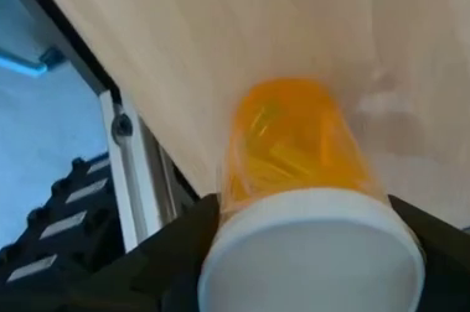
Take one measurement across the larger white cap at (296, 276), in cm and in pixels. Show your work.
Physical size ≈ 4.0 cm
Edges: (201, 276), (423, 276)
Size in pixels = 423 - 201 = 222 px
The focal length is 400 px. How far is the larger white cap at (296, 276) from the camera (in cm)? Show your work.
Depth = focal length * physical size / size in pixels = 400 * 4.0 / 222 = 7.2 cm
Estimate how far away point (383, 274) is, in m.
0.072
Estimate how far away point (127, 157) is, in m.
0.174
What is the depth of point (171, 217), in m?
0.167
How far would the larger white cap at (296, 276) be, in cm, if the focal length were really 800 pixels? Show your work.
Depth = focal length * physical size / size in pixels = 800 * 4.0 / 222 = 14.4 cm
